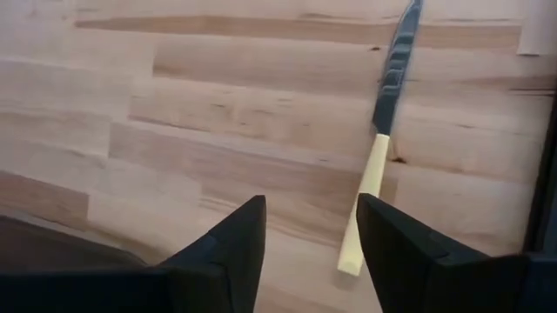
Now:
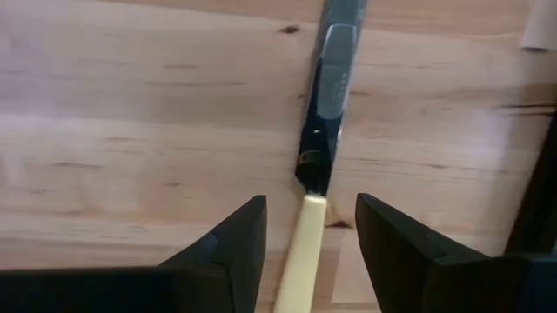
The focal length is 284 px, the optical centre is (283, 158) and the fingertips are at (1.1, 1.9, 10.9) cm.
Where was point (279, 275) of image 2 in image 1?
[356, 190]
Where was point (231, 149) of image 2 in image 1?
[337, 107]
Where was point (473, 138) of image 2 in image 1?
[491, 109]
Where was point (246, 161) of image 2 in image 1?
[344, 114]
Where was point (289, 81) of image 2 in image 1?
[373, 74]
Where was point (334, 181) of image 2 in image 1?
[395, 130]
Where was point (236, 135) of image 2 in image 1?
[341, 100]
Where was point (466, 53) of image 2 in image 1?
[480, 58]
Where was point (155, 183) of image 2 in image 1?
[297, 123]
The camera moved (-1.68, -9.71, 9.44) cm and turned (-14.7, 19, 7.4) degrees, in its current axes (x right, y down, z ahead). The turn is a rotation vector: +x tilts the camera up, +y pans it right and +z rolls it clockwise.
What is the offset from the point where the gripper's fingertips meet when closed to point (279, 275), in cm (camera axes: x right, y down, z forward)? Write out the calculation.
Match in image 1: (356, 190)
Lens distortion: small
Corrected for the turn = (356, 190) rotated by (14.7, -19, -7.4) degrees = (259, 113)
Shift in y = 113 - 275 = -162 px
Pixels from centre = 113 - 158 = -45 px
Depth = (focal length · move down - pixels from centre · move ahead) / shift = (284 · (-9.71) - (-45) · 9.44) / (-162) = (-2757.64 - (-424.8)) / (-162) = -2332.84 / (-162) = 14.4 cm
Right of the camera = (x - centre x) · depth / focal length = (279 - 283) · 14.4 / 284 = -0.2 cm
Down from the camera = (y - centre y) · depth / focal length = (275 - 158) · 14.4 / 284 = 5.9 cm
From the fingertips = (right, down, depth) - fingertips = (-0.2, 5.9, 14.4) - (1.1, 1.9, 10.9) = (-1.3, 4.0, 3.5) cm
Would the fingertips close on that exact spot? no
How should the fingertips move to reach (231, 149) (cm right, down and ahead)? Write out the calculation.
Match in image 1: (337, 107)
Lens distortion: small
Corrected for the turn = (337, 107) rotated by (14.7, -19, -7.4) degrees = (229, 25)
Shift in y = 25 - 149 = -124 px
Pixels from centre = 25 - 158 = -133 px
Depth = (focal length · move down - pixels from centre · move ahead) / shift = (284 · (-9.71) - (-133) · 9.44) / (-124) = (-2757.64 - (-1255.52)) / (-124) = -1502.12 / (-124) = 12.1 cm
Right of the camera = (x - centre x) · depth / focal length = (231 - 283) · 12.1 / 284 = -2.2 cm
Down from the camera = (y - centre y) · depth / focal length = (149 - 158) · 12.1 / 284 = -0.4 cm
From the fingertips = (right, down, depth) - fingertips = (-2.2, -0.4, 12.1) - (1.1, 1.9, 10.9) = (-3.3, -2.3, 1.2) cm
Would the fingertips close on that exact spot? no
